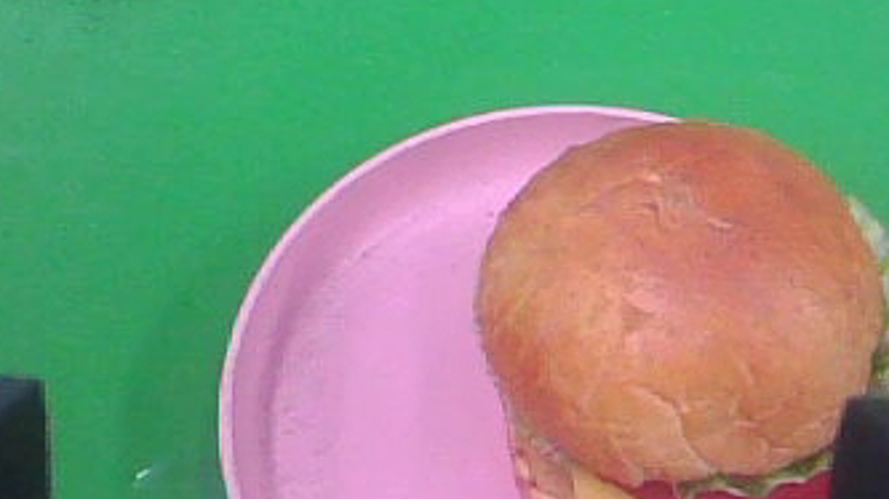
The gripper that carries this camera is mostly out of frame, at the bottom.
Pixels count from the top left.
**Question:** Is the tool tip closer to the burger or the pink plate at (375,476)?
**Answer:** the burger

